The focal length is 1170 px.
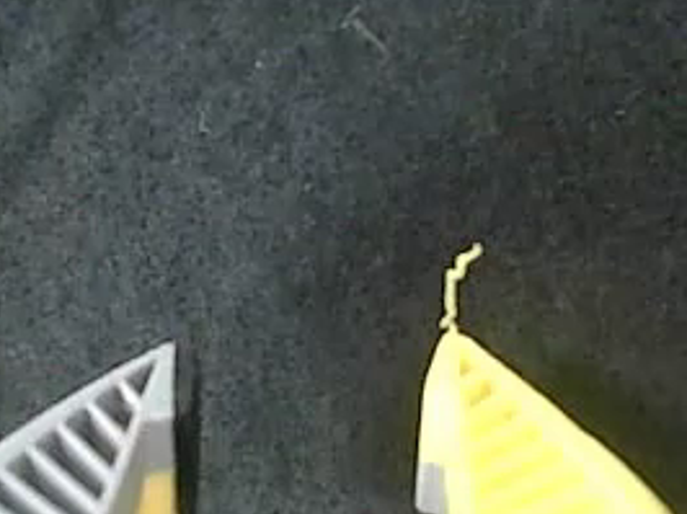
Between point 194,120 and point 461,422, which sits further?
point 194,120

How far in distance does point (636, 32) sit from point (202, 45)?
5.3cm

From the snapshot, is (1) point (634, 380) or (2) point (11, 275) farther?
(2) point (11, 275)

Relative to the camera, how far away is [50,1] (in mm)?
155

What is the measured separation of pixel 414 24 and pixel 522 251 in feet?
0.10

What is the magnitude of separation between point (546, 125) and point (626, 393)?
0.103 feet

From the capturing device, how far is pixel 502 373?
12.1 cm

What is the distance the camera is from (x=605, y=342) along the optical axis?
13.4 centimetres

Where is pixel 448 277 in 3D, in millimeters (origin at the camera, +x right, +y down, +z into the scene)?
(12, 2, 139)

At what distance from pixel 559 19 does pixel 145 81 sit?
53 millimetres

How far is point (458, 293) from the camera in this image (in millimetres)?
139

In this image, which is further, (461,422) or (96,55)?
(96,55)

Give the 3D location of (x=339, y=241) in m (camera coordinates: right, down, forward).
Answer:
(0.000, -0.002, 0.143)

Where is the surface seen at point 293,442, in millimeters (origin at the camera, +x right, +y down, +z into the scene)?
(-6, 23, 144)

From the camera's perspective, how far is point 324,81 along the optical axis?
0.14 meters

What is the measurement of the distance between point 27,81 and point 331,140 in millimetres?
44

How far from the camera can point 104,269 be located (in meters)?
0.15

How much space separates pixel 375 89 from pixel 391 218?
1.6cm

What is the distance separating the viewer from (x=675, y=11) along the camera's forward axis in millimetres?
134

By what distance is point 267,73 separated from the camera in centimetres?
14.7

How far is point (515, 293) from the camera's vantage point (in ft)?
0.45
